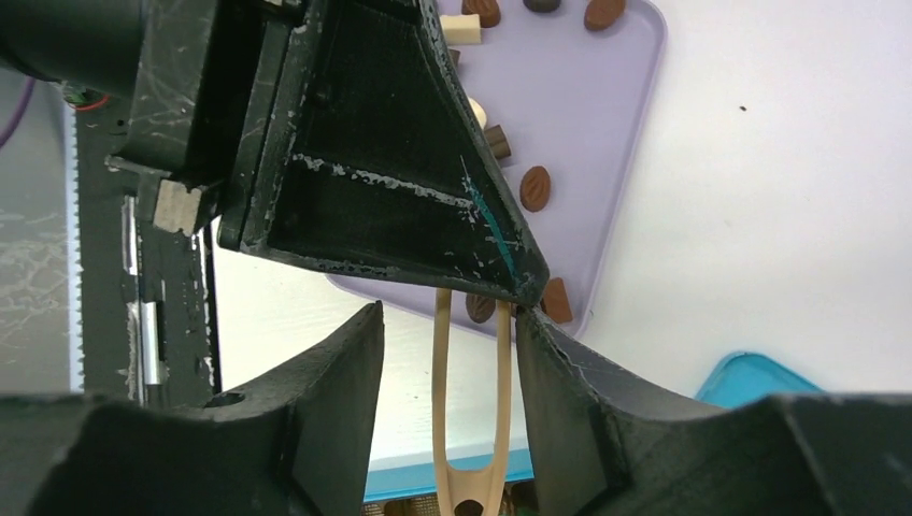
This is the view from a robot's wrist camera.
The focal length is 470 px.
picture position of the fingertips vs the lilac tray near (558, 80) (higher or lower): lower
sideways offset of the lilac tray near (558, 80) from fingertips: 9.0 centimeters right
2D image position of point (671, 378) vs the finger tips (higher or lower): lower
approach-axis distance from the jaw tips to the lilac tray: 28.2 centimeters
